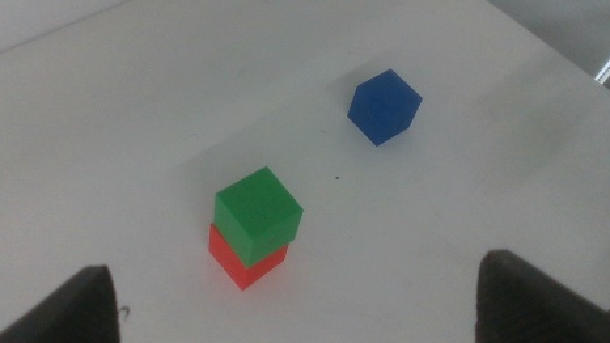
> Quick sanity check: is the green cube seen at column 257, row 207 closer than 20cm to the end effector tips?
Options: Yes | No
No
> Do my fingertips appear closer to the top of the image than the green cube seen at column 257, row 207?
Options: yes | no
no
